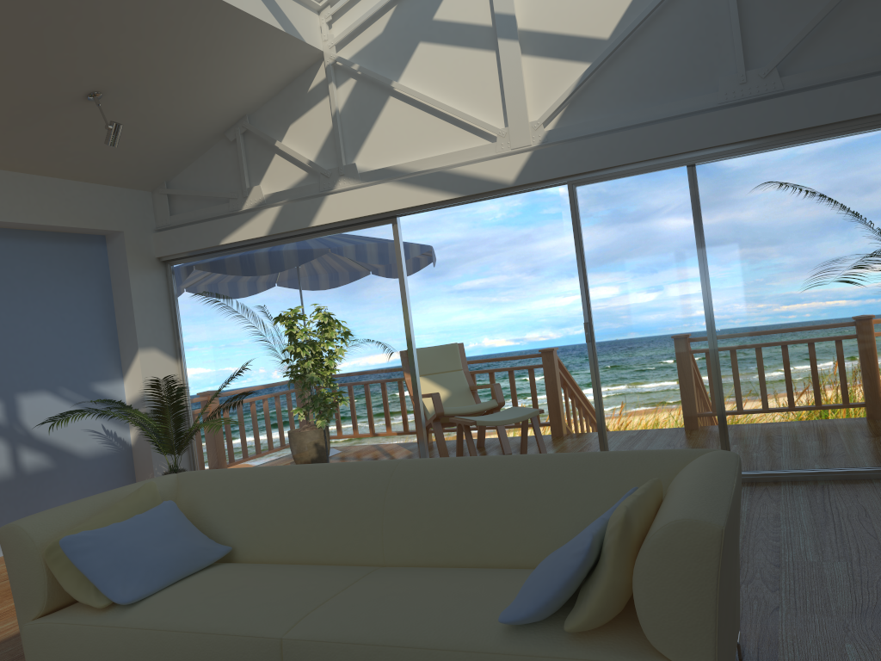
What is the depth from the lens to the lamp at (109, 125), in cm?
485.8
